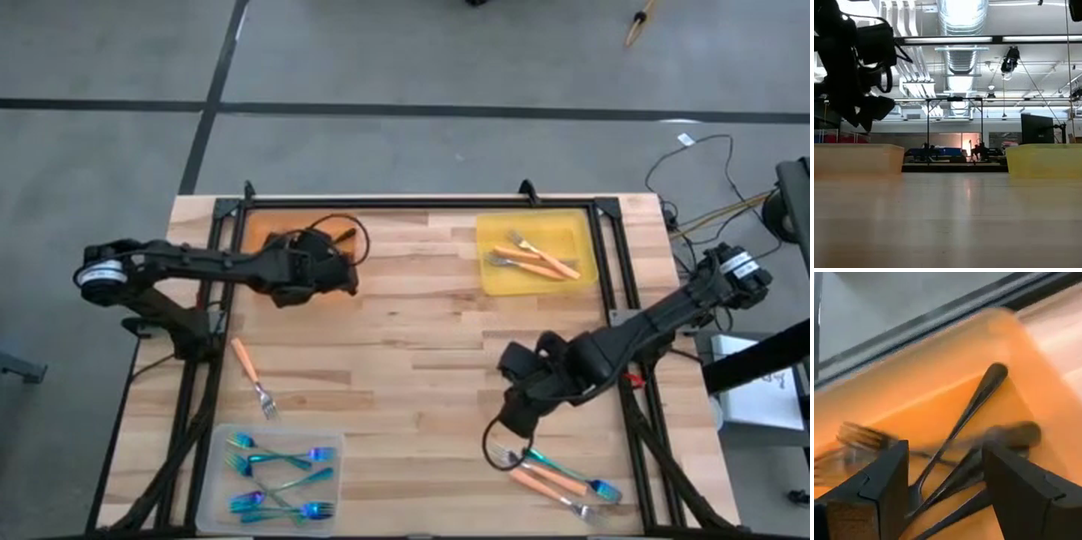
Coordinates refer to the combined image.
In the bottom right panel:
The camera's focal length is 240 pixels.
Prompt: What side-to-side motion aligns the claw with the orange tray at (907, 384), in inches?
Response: The horizontal offset in the image from the tool tip to the orange tray at (907, 384) is 1.1 inches left.

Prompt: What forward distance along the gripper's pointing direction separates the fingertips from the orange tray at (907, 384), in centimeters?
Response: Moving straight along its axis, the tool tip reaches the level of the orange tray at (907, 384) after 14.5 centimeters.

